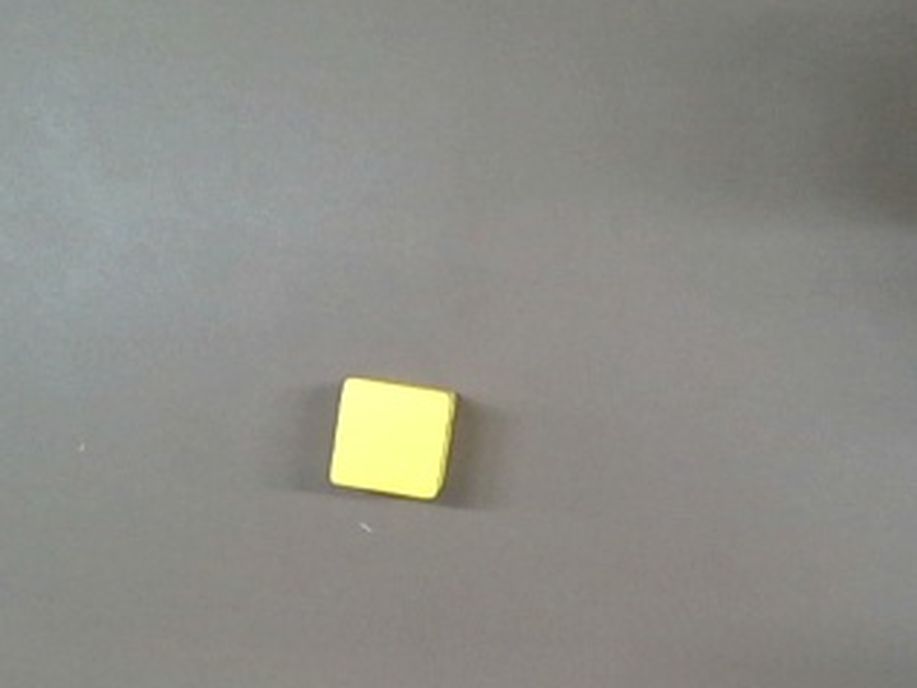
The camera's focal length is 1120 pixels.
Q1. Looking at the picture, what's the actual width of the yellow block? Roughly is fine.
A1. The estimated width of the yellow block is 53 millimeters.

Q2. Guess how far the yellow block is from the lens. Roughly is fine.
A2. From the lens, the yellow block is about 515 millimeters away.

